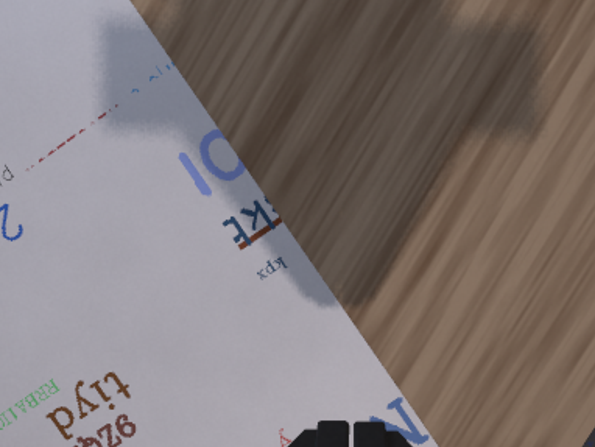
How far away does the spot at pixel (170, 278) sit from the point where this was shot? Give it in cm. 15.2 cm
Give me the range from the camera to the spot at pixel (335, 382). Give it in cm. 15.0 cm
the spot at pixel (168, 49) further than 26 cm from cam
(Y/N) N
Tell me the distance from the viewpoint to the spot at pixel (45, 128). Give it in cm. 15.1 cm
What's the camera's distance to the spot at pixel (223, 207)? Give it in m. 0.148 m
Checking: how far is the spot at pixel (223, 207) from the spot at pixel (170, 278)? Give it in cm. 2.3 cm
